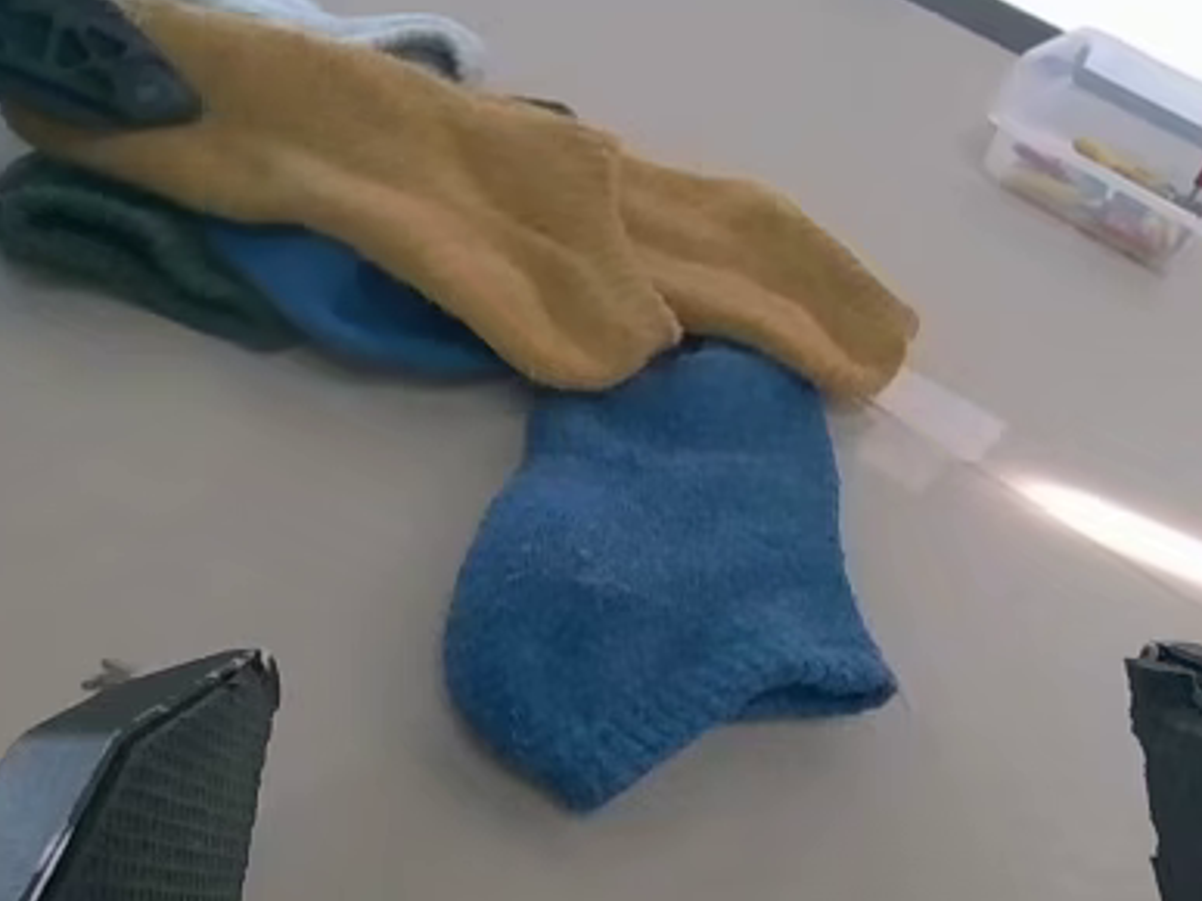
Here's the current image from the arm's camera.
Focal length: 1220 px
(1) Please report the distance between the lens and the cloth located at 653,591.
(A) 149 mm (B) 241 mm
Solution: B
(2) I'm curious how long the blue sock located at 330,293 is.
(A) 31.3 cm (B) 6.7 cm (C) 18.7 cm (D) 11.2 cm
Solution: B
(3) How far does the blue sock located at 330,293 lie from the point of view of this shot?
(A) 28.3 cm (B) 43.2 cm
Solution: A
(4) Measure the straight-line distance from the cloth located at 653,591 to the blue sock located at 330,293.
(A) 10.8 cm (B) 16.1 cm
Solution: A
